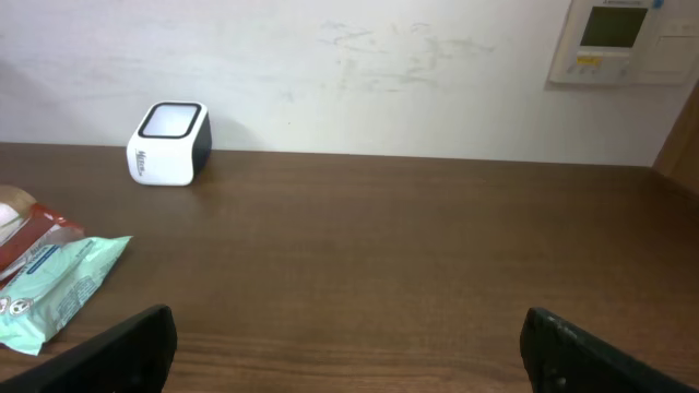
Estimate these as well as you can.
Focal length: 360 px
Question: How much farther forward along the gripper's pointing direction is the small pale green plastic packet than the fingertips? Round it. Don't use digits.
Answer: Fifteen centimetres

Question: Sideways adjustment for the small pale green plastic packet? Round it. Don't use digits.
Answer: Twenty-three centimetres left

